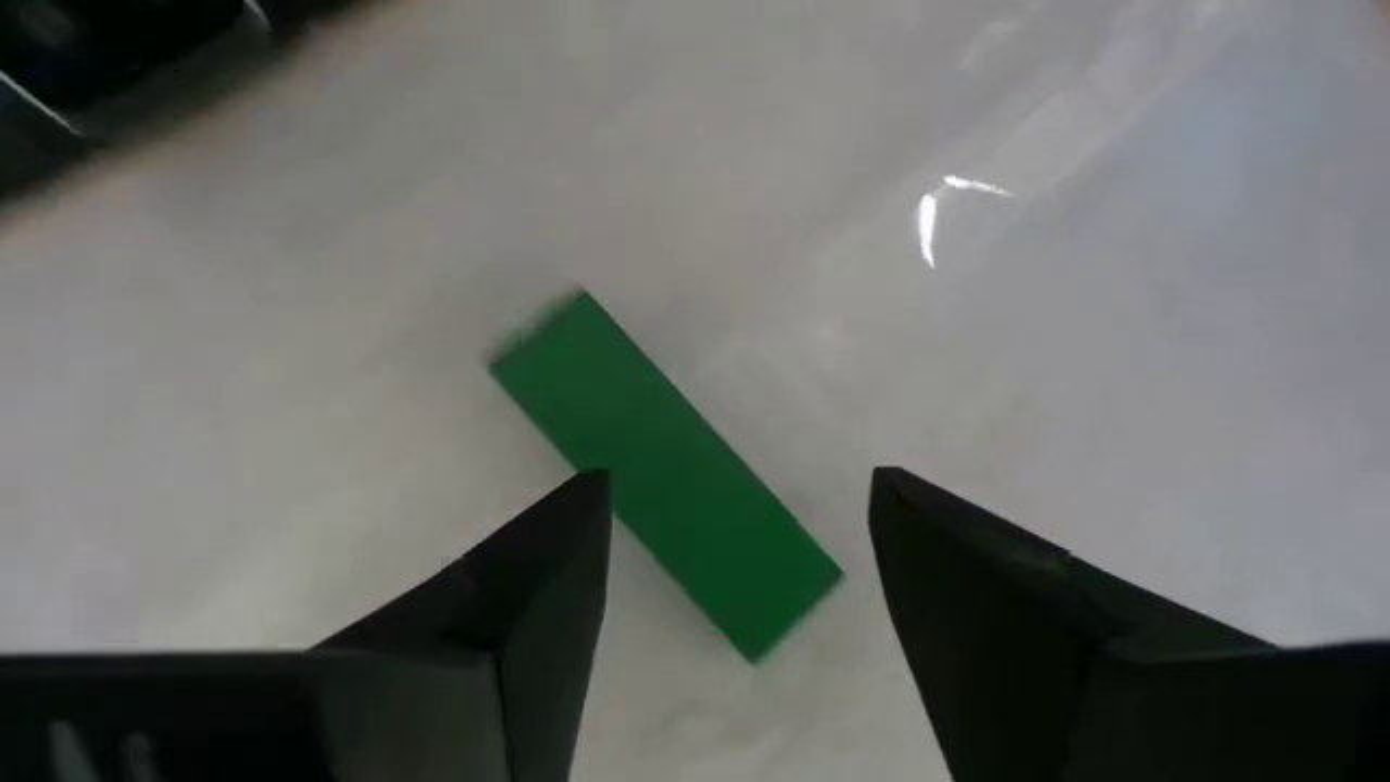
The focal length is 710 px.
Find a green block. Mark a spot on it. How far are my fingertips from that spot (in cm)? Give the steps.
Where the fingertips would meet: at (757, 505), depth ≈ 10.9 cm
Green block: at (661, 505), depth ≈ 12.7 cm
Ahead = object depth - fingertip depth = 12.7 - 10.9 = 1.8 cm
Right of the fingertips ≈ -1.6 cm
Down from the fingertips ≈ 0.3 cm
Distance = √(ahead² + right² + down²) = √(1.8² + (-1.6)² + 0.3²) = 2.4 cm
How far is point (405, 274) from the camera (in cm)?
14.6
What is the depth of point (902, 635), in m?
0.097
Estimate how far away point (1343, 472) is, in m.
0.156
